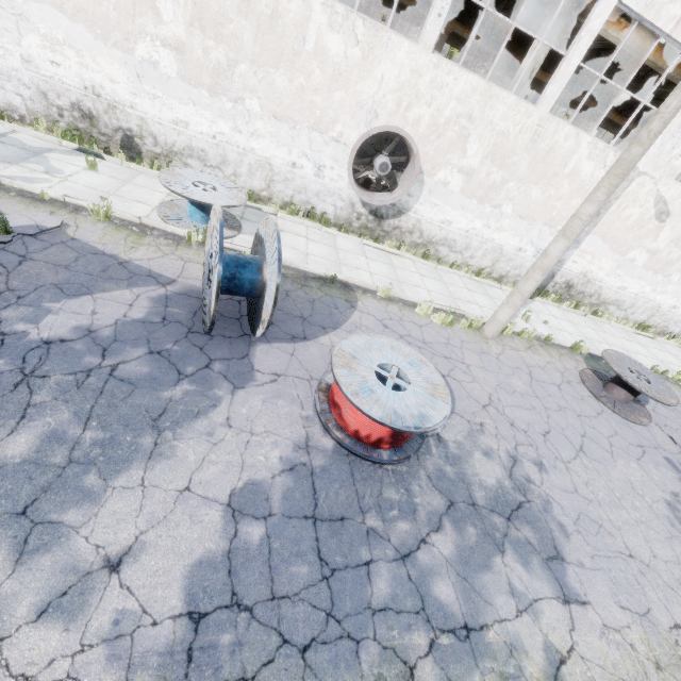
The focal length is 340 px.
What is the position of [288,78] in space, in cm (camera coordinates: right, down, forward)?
(-142, -720, 934)

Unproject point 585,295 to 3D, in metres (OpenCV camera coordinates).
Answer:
(10.73, -1.98, 14.89)

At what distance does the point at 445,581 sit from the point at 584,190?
44.0 ft

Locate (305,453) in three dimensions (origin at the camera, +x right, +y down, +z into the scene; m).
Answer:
(-0.50, 1.63, 4.89)

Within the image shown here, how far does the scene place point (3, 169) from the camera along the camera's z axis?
754cm

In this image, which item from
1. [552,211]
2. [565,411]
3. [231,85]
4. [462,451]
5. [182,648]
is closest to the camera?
[182,648]

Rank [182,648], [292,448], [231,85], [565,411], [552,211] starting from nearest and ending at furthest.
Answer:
[182,648]
[292,448]
[565,411]
[231,85]
[552,211]

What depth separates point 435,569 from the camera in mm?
4305

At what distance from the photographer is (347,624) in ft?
11.7

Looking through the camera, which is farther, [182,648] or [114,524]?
[114,524]

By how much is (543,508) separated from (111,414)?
673 cm

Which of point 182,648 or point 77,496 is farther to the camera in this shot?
point 77,496

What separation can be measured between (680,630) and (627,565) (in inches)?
33.4

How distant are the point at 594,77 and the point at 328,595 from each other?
27.1m

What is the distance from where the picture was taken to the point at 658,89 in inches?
830

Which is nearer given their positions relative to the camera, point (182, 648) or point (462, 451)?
point (182, 648)

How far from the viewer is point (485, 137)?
10633 millimetres

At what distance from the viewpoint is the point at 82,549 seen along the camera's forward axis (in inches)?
128

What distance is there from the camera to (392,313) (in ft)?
29.2

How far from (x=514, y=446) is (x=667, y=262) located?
13.7m

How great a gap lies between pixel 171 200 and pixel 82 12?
15.2ft

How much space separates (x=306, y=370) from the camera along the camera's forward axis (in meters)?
6.17

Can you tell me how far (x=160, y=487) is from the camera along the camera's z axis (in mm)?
3895
